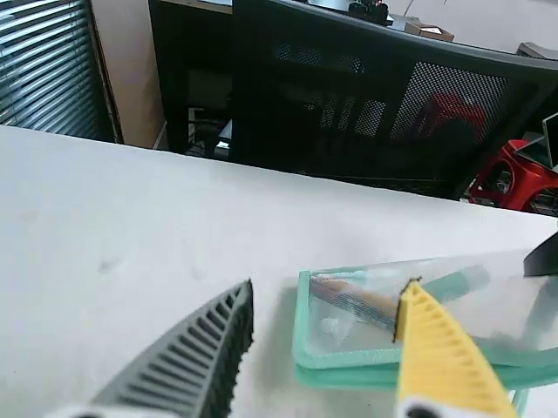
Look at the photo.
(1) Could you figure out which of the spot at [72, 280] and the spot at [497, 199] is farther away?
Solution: The spot at [497, 199].
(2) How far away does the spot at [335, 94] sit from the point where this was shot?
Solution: 58.5 centimetres.
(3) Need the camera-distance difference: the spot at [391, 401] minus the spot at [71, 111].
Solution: -72.9 centimetres.
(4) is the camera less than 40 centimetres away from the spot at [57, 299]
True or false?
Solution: True.
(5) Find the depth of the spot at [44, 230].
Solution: 36.1 centimetres.
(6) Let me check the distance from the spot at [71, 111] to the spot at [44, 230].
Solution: 77.5 centimetres.
